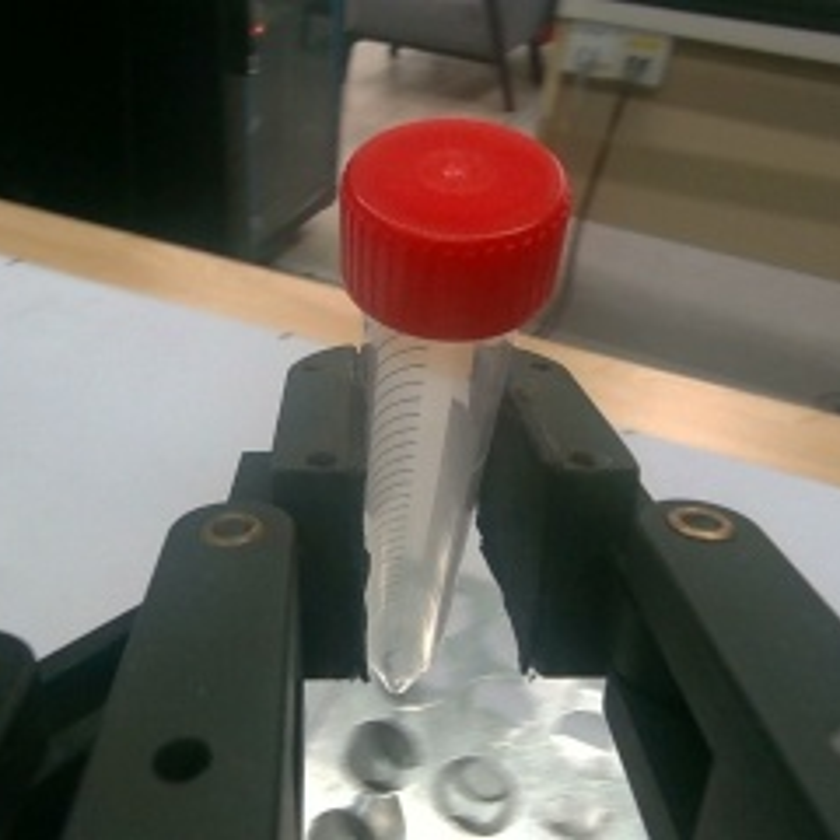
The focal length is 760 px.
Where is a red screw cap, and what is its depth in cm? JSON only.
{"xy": [453, 183], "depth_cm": 6.3}
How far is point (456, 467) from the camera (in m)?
0.085
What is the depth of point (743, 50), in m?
1.205
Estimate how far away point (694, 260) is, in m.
2.138
